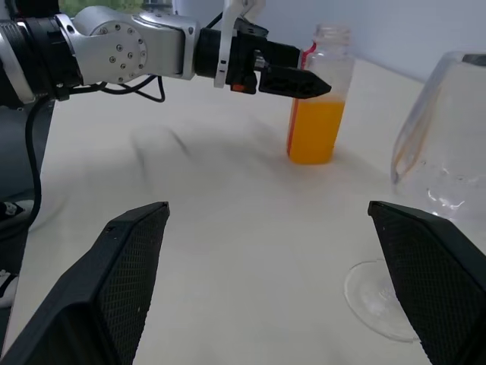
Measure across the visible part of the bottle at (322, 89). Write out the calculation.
Physical span ≈ 15.6 cm
Opposite edges: (307, 163), (335, 26)
Apparent span = √((335 − 307)² + (163 − 26)²) = 140 px
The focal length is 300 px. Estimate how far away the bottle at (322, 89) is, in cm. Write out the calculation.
Depth = focal length × physical span / apparent span = 300 × 15.6 / 140 = 33.4 cm
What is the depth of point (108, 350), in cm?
6.1
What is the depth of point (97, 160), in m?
0.369
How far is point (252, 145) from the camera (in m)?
0.411
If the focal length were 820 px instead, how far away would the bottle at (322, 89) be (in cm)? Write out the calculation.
Depth = focal length × physical span / apparent span = 820 × 15.6 / 140 = 91.4 cm
